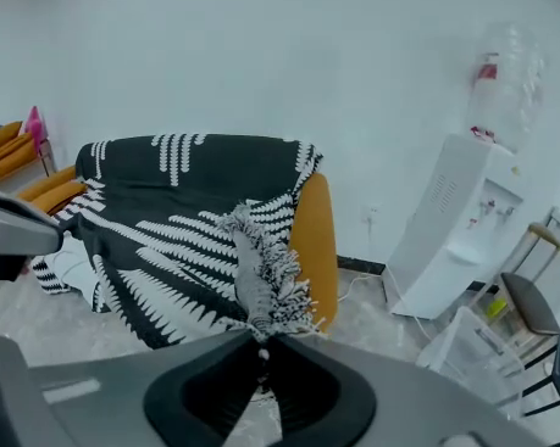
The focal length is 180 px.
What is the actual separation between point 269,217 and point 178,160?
0.52 metres

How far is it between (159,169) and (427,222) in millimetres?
1250

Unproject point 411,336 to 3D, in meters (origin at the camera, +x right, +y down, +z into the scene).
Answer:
(0.655, 0.535, 0.705)

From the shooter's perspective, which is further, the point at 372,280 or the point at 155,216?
the point at 372,280

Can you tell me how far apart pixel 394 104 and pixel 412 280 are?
2.369 ft

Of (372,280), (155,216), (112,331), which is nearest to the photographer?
(112,331)

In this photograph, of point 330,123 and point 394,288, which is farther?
point 394,288

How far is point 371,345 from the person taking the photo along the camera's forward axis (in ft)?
2.22

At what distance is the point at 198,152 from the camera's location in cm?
74.9

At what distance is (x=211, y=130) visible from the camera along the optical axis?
0.77 meters

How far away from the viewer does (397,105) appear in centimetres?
59.2

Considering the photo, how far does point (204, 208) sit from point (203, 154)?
0.858 feet

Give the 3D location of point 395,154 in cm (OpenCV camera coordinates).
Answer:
(47.9, -29.3, 68.9)

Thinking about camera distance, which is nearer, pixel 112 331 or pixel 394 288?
pixel 112 331

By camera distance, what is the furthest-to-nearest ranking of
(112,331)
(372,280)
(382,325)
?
1. (372,280)
2. (382,325)
3. (112,331)

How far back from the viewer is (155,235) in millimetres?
527

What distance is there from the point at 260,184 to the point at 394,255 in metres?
0.79

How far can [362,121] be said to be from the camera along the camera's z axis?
0.65 meters

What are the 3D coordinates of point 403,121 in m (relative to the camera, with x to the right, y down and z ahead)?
(0.484, -0.407, 0.617)

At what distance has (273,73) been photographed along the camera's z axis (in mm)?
615

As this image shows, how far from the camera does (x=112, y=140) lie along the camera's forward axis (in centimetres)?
81.7

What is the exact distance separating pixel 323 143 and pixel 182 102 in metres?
0.66

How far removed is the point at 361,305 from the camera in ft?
2.79
